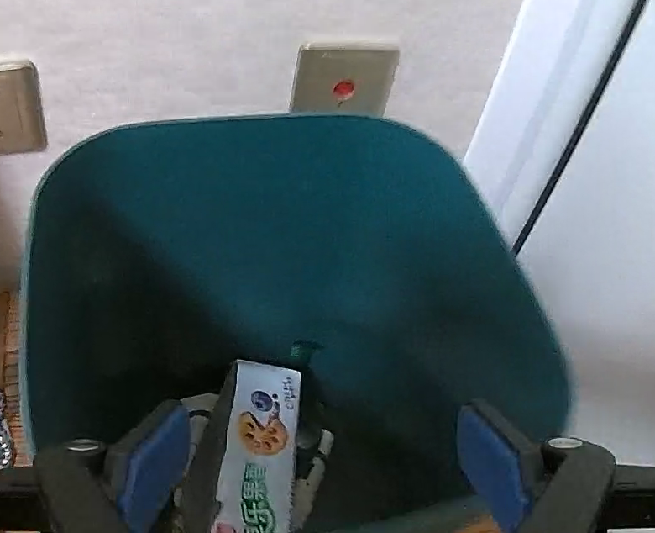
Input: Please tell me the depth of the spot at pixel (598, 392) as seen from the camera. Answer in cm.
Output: Roughly 53.3 centimeters
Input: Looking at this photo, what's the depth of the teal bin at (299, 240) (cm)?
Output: Roughly 36.6 centimeters
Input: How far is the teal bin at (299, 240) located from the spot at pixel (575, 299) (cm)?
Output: Roughly 32.0 centimeters
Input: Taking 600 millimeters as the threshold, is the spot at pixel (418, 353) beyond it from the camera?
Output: No
